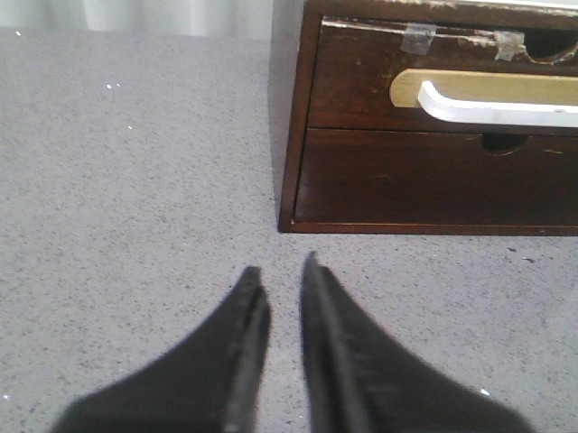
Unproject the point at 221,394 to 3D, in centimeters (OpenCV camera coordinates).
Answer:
(-0.9, 2.6, 5.8)

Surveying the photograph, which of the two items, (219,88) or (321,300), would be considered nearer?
(321,300)

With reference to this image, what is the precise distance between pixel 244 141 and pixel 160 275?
20.9cm

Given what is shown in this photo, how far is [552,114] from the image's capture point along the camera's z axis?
0.300 metres

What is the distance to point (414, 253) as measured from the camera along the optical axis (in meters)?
0.406

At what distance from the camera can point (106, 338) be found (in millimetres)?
318

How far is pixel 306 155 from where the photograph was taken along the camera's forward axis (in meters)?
0.351

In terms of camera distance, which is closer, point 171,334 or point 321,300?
point 321,300

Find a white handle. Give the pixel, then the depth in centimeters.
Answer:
(492, 112), 29.6 centimeters

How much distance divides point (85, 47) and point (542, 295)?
26.29 inches

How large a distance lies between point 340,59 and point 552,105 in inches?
5.80

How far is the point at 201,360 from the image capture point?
6.9cm

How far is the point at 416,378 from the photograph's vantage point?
66 mm

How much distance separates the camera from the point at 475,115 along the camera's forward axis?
11.65 inches

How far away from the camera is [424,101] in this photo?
306mm

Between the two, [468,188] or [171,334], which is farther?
[468,188]

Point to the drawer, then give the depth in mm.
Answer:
[433,176], 375 mm

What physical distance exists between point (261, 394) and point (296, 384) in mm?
25

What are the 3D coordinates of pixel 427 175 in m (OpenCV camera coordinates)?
(0.116, -0.018, 0.374)
